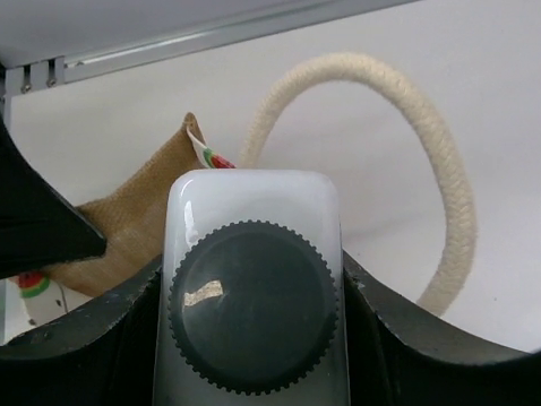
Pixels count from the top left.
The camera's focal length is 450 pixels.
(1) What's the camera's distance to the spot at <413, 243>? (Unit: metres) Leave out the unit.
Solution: 0.377
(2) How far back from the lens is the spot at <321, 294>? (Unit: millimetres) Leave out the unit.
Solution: 90
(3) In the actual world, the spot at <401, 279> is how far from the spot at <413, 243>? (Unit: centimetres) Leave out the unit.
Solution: 3.4
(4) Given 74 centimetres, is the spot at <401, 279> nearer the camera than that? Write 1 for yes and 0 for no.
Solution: 1
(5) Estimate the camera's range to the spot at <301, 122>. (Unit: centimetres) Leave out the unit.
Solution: 43.7
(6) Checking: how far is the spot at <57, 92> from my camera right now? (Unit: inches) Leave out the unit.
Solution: 18.7
